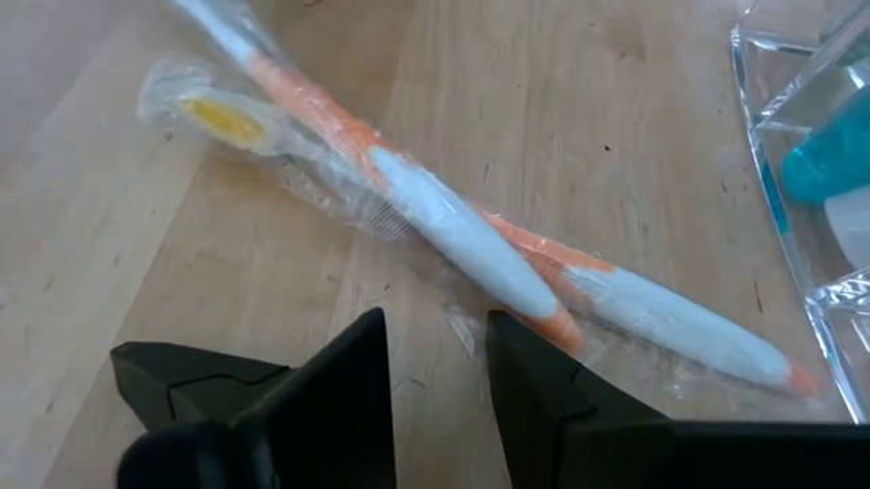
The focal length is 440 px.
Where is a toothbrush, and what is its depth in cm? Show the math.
Position in the image: (445, 219)
Endpoints: (367, 187), (398, 152)
Size in pixels = √((398 − 367)² + (187 − 152)²) = 47 px
True size ≈ 1.2 cm
Distance = focal length × true size / size in pixels = 440 × 1.2 / 47 = 11.2 cm
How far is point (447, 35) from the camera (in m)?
0.151
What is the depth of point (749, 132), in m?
0.149
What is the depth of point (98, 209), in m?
0.104
